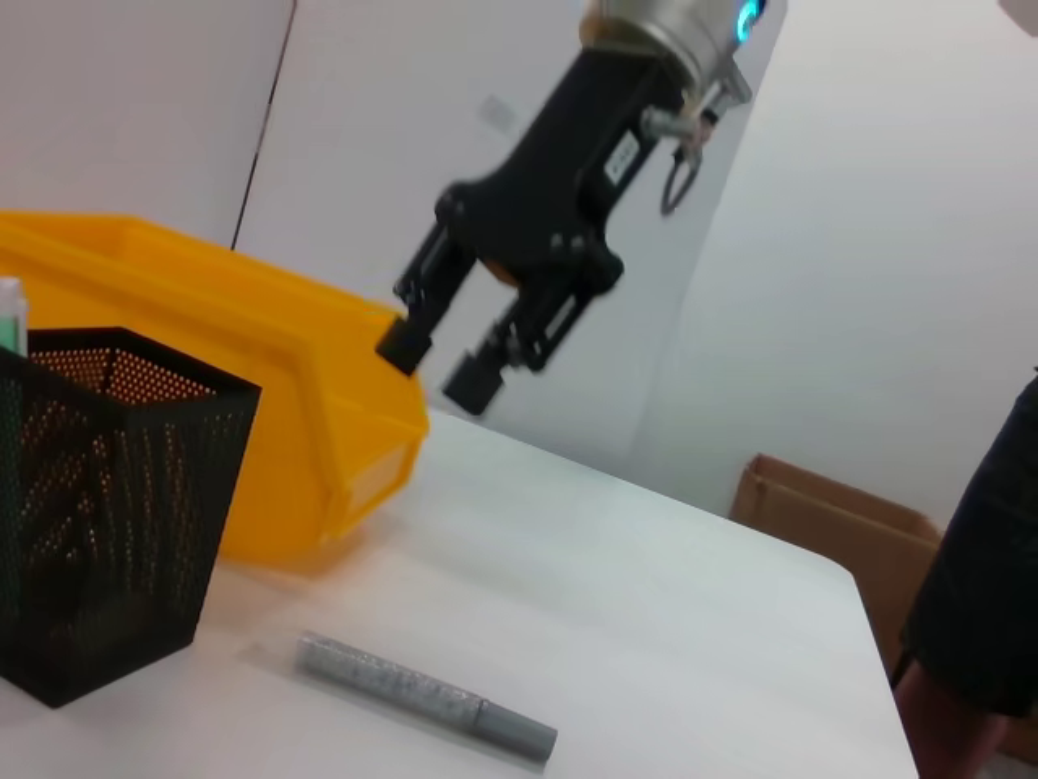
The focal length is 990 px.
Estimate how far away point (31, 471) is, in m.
0.322
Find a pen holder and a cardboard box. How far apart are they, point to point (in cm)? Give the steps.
Pen holder: pixel (124, 434), depth ≈ 31.0 cm
Cardboard box: pixel (884, 542), depth ≈ 243.0 cm
Offset across the image ≈ 109.6 cm
Depth offset = 243.0 - 31.0 = 212.0 cm
Total distance = √(offset across the image² + depth offset²) = √(109.6² + 212.0²) = 238.7 cm
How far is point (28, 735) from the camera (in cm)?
31.2
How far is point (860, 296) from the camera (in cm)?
267.5
